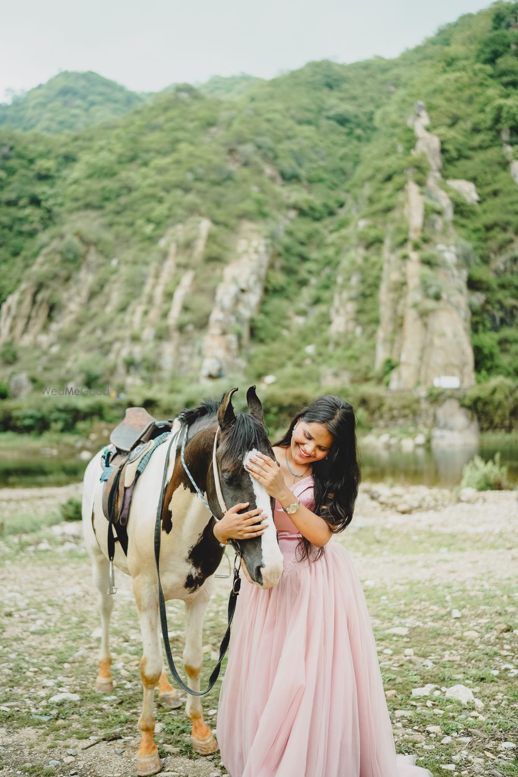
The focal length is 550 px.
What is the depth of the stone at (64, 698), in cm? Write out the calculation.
Endpoints: (48, 699), (79, 696)
Physical size ≈ 20.8 cm
Apparent size = √((79 - 48)² + (699 - 696)²) = 31 px
Distance from the camera = focal length × physical size / apparent size = 550 × 20.8 / 31 = 369.0 cm
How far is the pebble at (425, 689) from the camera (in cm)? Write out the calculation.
Endpoints: (411, 695), (436, 687)
Physical size ≈ 17.1 cm
Apparent size = √((436 - 411)² + (695 - 687)²) = 26 px
Distance from the camera = focal length × physical size / apparent size = 550 × 17.1 / 26 = 361.7 cm
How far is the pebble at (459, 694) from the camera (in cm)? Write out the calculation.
Endpoints: (447, 689), (474, 699)
Physical size ≈ 18.6 cm
Apparent size = √((474 - 447)² + (699 - 689)²) = 29 px
Distance from the camera = focal length × physical size / apparent size = 550 × 18.6 / 29 = 352.8 cm
